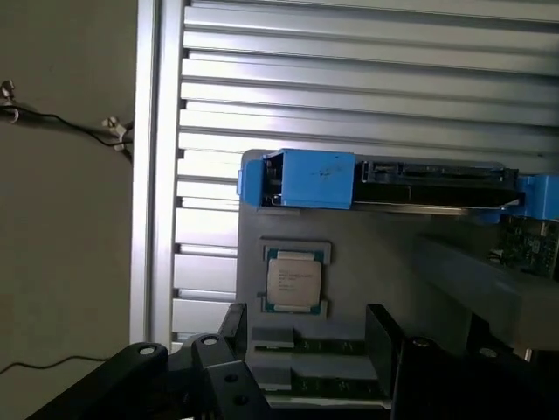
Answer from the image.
In camera coordinates, the surface at (78, 333) has a depth of 113 cm.
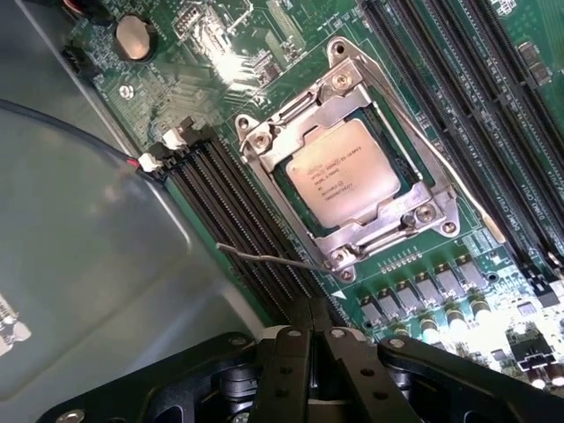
In camera coordinates, the surface at (488, 92) has a depth of 14 cm.
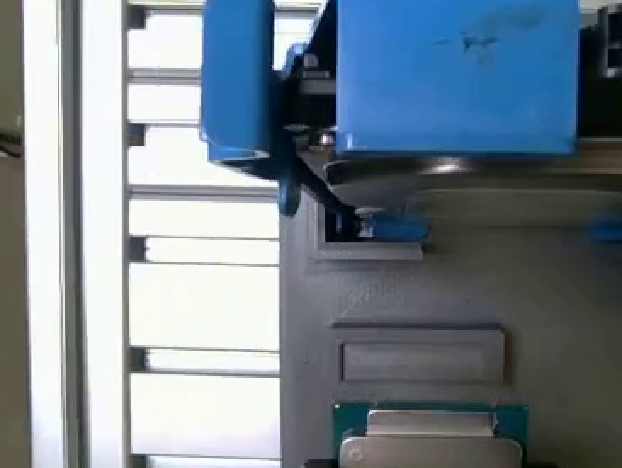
In camera coordinates, the surface at (502, 351) has a depth of 20 cm.
